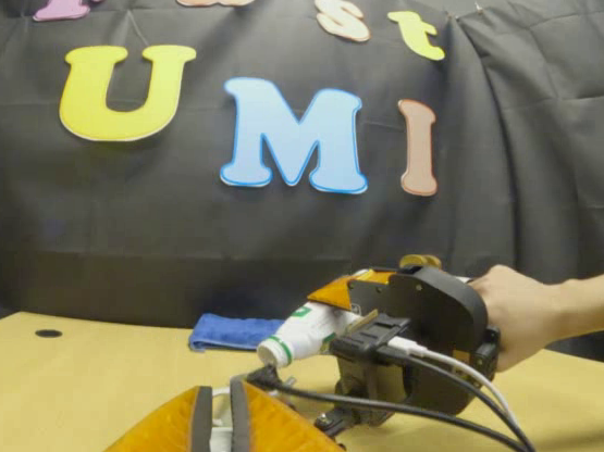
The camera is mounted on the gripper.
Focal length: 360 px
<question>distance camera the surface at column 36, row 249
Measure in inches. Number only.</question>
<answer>24.1</answer>
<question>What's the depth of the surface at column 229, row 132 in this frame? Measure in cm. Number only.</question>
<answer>78.8</answer>
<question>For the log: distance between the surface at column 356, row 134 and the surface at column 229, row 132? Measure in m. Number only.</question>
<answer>0.337</answer>
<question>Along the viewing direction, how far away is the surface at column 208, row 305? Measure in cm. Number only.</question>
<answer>74.7</answer>
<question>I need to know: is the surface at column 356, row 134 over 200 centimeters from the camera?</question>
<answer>Nope.</answer>
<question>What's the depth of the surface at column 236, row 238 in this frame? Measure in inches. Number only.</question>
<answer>30.2</answer>
